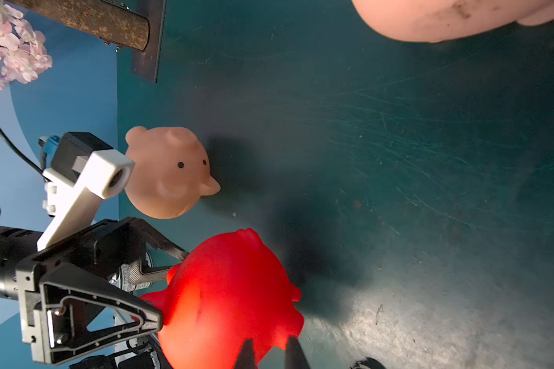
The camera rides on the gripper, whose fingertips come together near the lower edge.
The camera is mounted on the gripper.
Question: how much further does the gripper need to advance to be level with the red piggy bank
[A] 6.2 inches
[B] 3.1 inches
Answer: [B]

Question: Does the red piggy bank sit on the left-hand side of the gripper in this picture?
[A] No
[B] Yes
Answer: [B]

